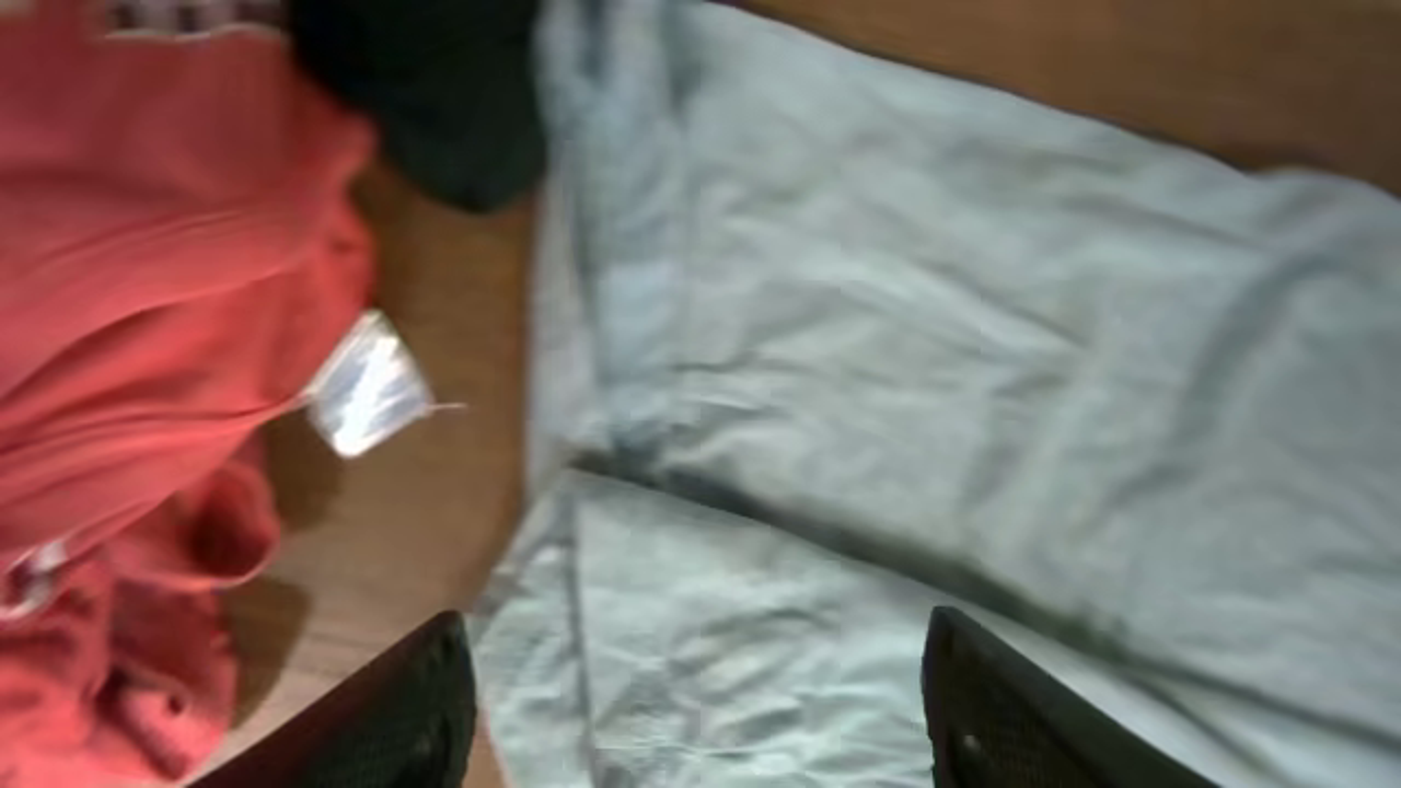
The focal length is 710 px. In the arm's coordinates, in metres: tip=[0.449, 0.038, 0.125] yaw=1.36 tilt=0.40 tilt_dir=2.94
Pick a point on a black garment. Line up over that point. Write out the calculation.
Black garment: at (421, 62)
Spot straight below the gripper: (701, 477)
Gap right in the picture: about -0.077 m
Gap up in the picture: about 0.117 m
Picture right, in the arm's axes = (cos(yaw), sin(yaw)) = (cos(1.36), sin(1.36)) = (0.209, 0.978)
Picture up, in the arm's axes = (-sin(yaw), cos(yaw)) = (-0.978, 0.209)
Move = gap right * picture right + gap up * picture up = -0.077 * (0.209, 0.978) + 0.117 * (-0.978, 0.209) = (-0.131, -0.051) m
Target = tip + move = (0.449, 0.038) + (-0.131, -0.051) = (0.318, -0.013) m
Distance to move = sqrt((-0.131)^2 + (-0.051)^2) = 0.141 m
Lined up already (within 0.02 m)? 0.141 >= 0.02, so no
